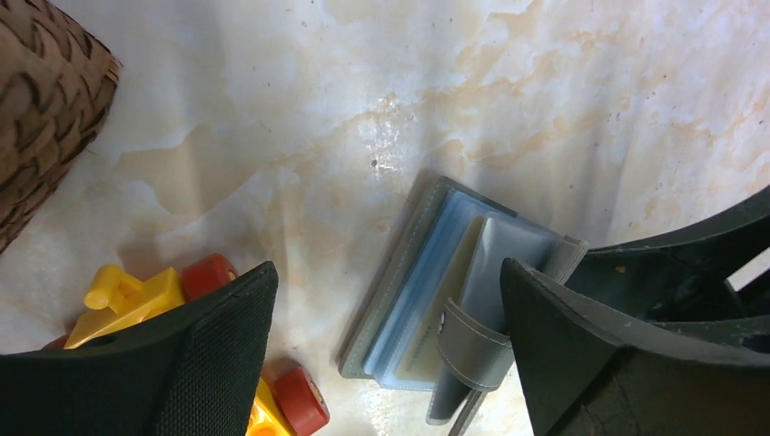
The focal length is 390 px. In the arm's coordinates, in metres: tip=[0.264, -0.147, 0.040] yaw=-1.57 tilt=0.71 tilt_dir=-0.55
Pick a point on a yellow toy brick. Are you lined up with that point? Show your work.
Yellow toy brick: at (123, 300)
Going straight down, the gripper lands at: (365, 246)
Error right in the picture ≈ -0.088 m
Error up in the picture ≈ 0.000 m
Picture right, in the arm's axes = (cos(yaw), sin(yaw)) = (cos(-1.57), sin(-1.57)) = (0.001, -1.000)
Picture up, in the arm's axes = (-sin(yaw), cos(yaw)) = (1.000, 0.001)
Move = error right × picture right + error up × picture up = -0.088 × (0.001, -1.000) + 0.000 × (1.000, 0.001) = (0.000, 0.088) m
Goal = tip + move = (0.264, -0.147) + (0.000, 0.088) = (0.264, -0.059) m
Length of the move = √(0.000² + 0.088²) = 0.088 m
Lined up (within 0.02 m)? 0.088 ≥ 0.02, so no
